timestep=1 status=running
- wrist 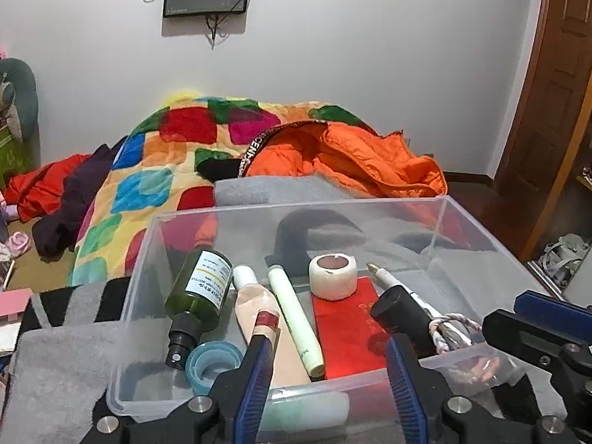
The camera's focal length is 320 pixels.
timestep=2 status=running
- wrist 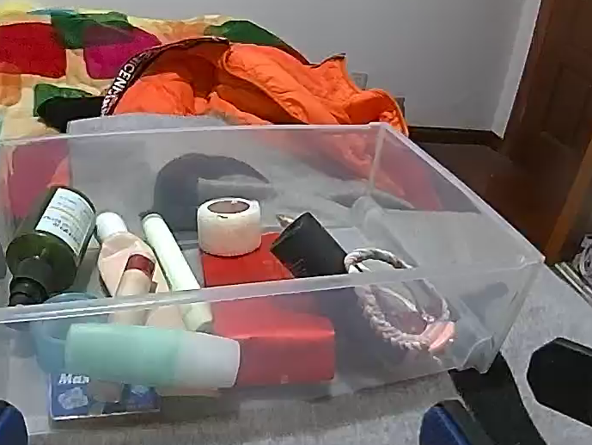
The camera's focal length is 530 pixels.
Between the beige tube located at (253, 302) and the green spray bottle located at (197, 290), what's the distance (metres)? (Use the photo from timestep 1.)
0.05
